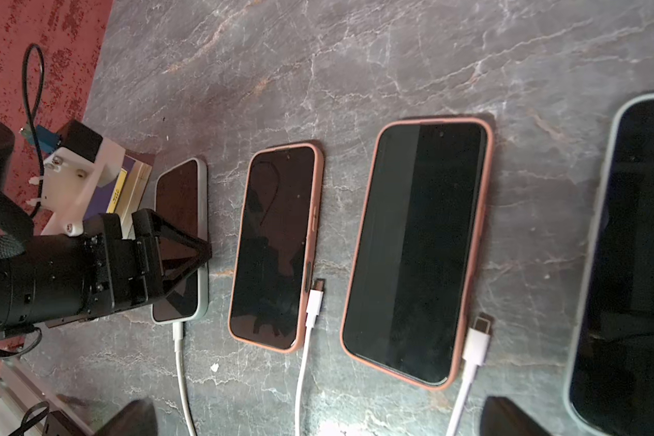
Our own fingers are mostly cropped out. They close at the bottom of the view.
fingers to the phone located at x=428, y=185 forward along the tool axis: 5.7 inches
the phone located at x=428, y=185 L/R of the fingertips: Right
